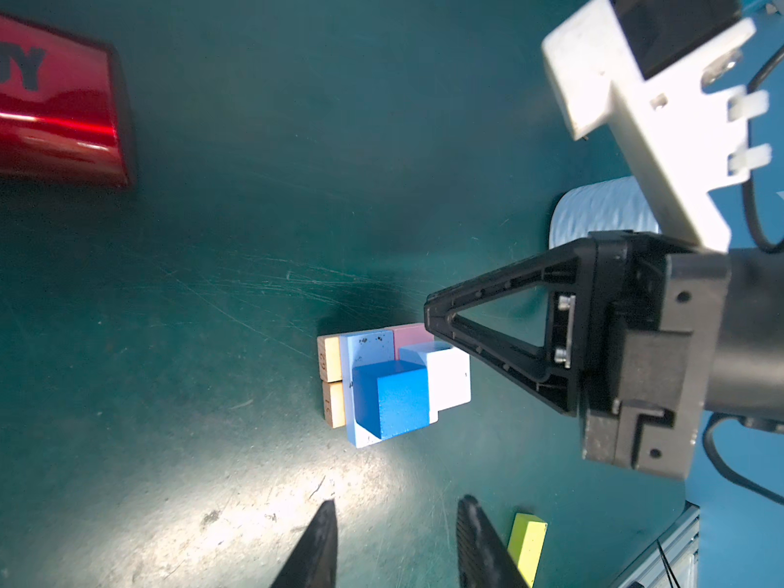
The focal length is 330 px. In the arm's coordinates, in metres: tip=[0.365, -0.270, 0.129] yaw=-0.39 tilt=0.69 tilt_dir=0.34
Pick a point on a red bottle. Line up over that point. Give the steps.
Red bottle: at (29, 86)
Going straight down, the gripper lands at: (288, 412)
Offset right in the picture: about -0.089 m
Offset up in the picture: about 0.118 m
Picture right, in the arm's axes = (cos(yaw), sin(yaw)) = (cos(-0.39), sin(-0.39)) = (0.925, -0.380)
Picture up, in the arm's axes = (-sin(yaw), cos(yaw)) = (0.380, 0.925)
Move = offset right * picture right + offset up * picture up = -0.089 * (0.925, -0.380) + 0.118 * (0.380, 0.925) = (-0.037, 0.143) m
Goal = tip + move = (0.365, -0.270) + (-0.037, 0.143) = (0.328, -0.127) m
Length of the move = sqrt((-0.037)^2 + 0.143^2) = 0.148 m
Lined up already (within 0.02 m)? 0.148 >= 0.02, so no
